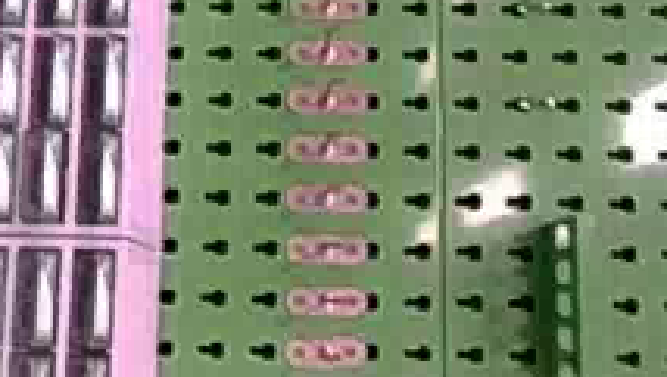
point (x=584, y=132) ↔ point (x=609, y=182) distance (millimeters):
55
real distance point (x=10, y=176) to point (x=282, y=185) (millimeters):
263
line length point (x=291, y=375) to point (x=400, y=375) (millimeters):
104
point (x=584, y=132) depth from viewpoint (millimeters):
704
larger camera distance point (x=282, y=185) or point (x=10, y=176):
point (x=282, y=185)
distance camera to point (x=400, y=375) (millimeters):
650
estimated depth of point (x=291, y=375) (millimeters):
641
